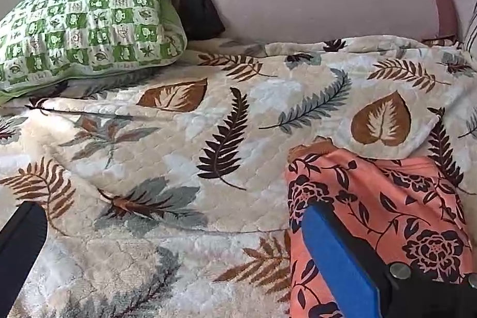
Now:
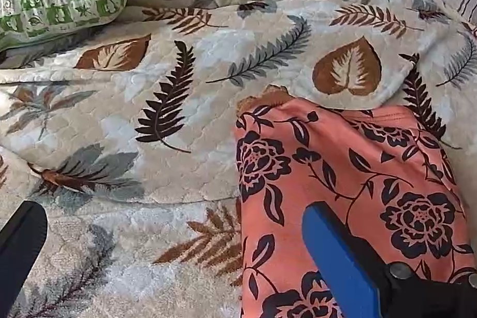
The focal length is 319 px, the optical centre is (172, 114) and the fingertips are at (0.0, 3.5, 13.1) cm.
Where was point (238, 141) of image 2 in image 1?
[290, 182]
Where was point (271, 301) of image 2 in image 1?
[315, 310]
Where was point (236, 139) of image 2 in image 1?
[288, 181]
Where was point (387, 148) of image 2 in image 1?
[411, 193]
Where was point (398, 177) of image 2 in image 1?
[418, 217]
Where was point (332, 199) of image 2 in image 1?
[365, 233]
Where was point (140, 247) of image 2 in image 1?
[202, 267]
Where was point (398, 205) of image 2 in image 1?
[417, 240]
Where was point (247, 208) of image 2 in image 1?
[297, 238]
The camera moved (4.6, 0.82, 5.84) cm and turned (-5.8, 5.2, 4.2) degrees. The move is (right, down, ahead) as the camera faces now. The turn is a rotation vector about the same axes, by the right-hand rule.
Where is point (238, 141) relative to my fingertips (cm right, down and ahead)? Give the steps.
In image 1: (290, 182)
Lens distortion: too large to triangulate
Estimated depth ≈ 32.2 cm
Right of the camera = (x − centre x) × depth / focal length = (238 − 172) × 32.2 / 319 = 6.7 cm
Down from the camera = (y − centre y) × depth / focal length = (141 − 114) × 32.2 / 319 = 2.7 cm
Offset = (right, down, depth) − fingertips = (6.7, 2.7, 32.2) − (0.0, 3.5, 13.1) = (6.7, -0.8, 19.1) cm
Between the fingers? no
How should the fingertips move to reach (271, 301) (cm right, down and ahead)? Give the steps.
In image 1: (315, 310)
Lens distortion: too large to triangulate
Estimated depth ≈ 18.6 cm
Right of the camera ≈ 6.9 cm
Down from the camera ≈ 13.0 cm
Offset = (right, down, depth) − fingertips = (6.9, 13.0, 18.6) − (0.0, 3.5, 13.1) = (6.9, 9.5, 5.5) cm
Between the fingers? no
